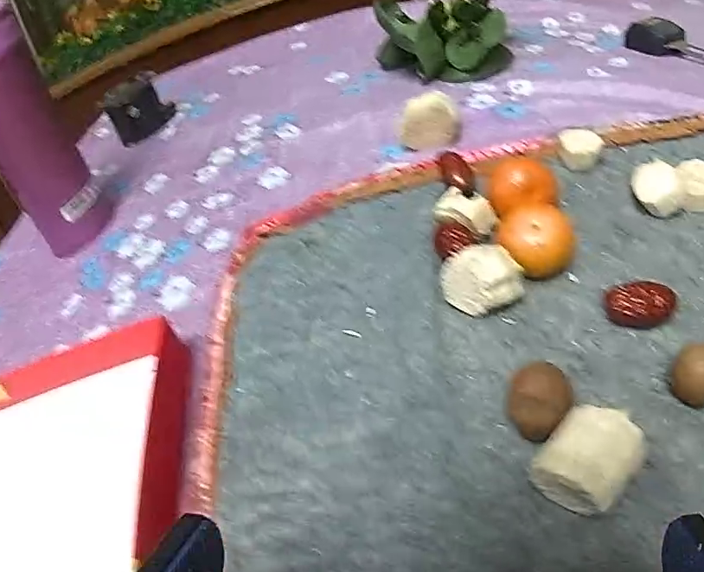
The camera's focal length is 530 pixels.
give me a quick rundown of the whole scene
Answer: A grey mat with a reddish border sits on a flowered purple cloth, with oranges, wrinkled dark red fruits, brown round items and pale chunky pieces scattered mostly on it. Around it are a purple cylinder, a red-edged box with a white inside, a green leafy plant and a couple of small black objects. Dark gripper tips show at the bottom edge.
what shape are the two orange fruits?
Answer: They're round, like slightly squashed balls.
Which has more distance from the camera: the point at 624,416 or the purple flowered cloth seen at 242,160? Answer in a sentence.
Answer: Looking at the purple flowered cloth seen at 242,160 and the point at 624,416, the one further back is the purple flowered cloth seen at 242,160.
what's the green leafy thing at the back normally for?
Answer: decoration
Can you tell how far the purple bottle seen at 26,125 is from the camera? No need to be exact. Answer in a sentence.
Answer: The depth of the purple bottle seen at 26,125 is 13 in.
